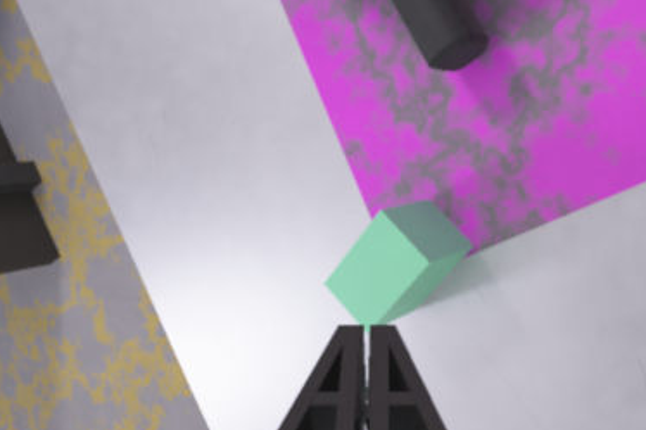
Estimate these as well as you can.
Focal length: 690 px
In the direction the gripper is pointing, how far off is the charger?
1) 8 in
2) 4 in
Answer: 1) 8 in
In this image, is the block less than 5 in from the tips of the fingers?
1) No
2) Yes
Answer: 1) No
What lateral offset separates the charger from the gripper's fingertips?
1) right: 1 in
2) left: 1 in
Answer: 1) right: 1 in
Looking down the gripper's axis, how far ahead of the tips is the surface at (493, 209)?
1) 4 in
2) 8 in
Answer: 2) 8 in
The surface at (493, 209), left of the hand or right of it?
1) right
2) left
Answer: 1) right
